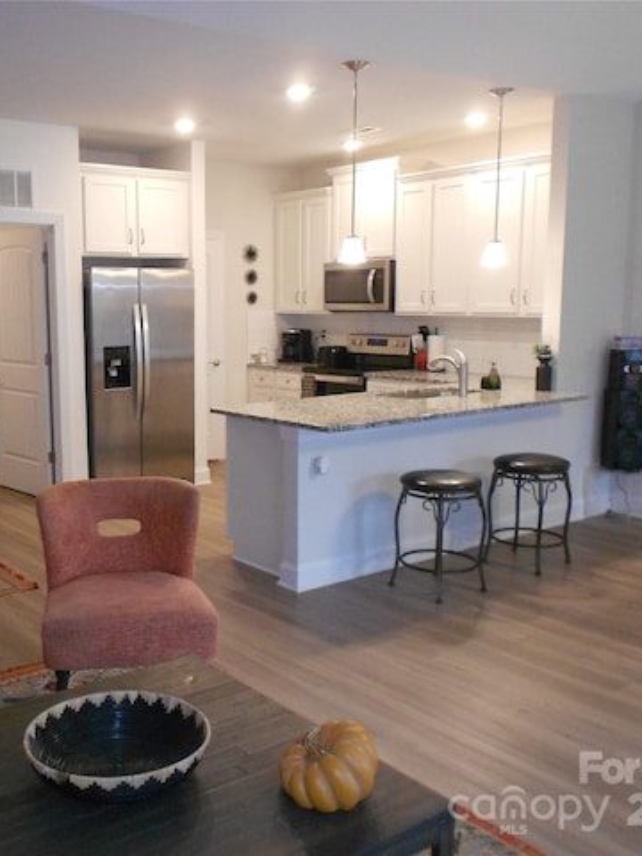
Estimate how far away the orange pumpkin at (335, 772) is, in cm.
172.2
